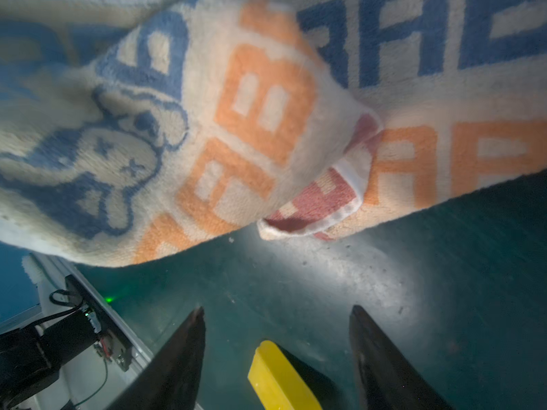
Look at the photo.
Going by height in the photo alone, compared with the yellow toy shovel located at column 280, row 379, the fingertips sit higher.
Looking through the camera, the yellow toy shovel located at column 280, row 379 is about 0.19 meters away.
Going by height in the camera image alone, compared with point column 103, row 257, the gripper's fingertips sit lower.
